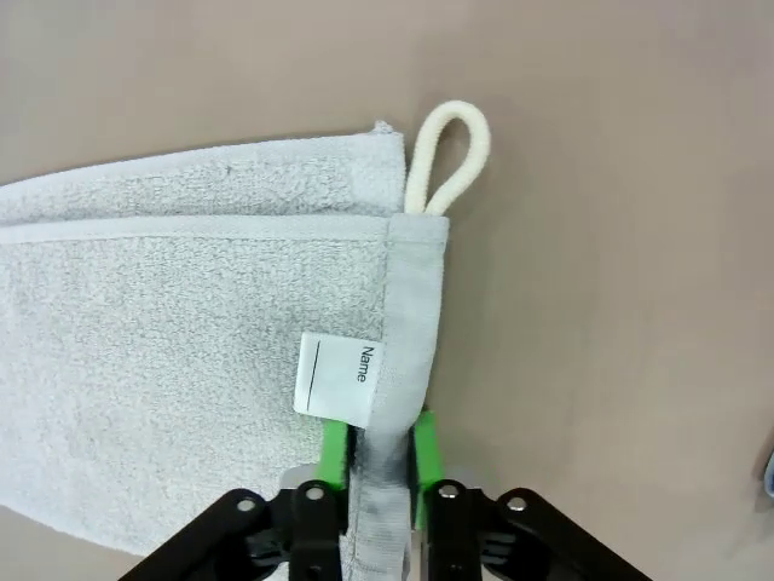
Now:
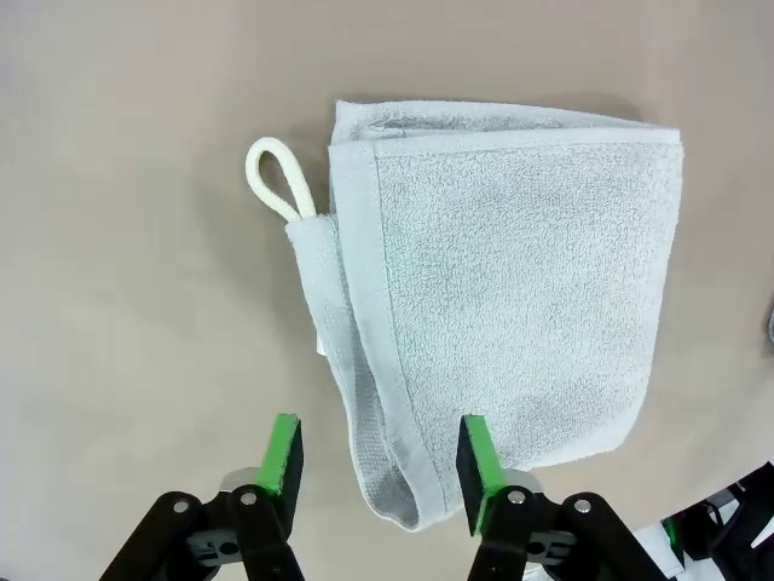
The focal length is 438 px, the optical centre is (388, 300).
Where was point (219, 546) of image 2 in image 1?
on the gripper
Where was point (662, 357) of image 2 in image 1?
hidden
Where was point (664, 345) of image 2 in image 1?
hidden
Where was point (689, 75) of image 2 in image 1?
[534, 52]
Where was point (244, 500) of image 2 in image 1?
on the gripper
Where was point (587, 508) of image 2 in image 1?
on the gripper
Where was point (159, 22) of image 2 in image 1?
out of view
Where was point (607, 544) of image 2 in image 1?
on the gripper
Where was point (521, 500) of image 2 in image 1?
on the gripper
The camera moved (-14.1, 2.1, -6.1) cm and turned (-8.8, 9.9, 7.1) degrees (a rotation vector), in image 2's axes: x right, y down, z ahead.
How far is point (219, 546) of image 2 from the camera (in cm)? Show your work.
Same point in image 1: it moves with the camera, so can't triangulate
Estimated depth ≈ 8.5 cm
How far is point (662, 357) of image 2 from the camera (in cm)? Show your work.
Same point in image 1: hidden, so can't triangulate
Estimated depth ≈ 25.1 cm
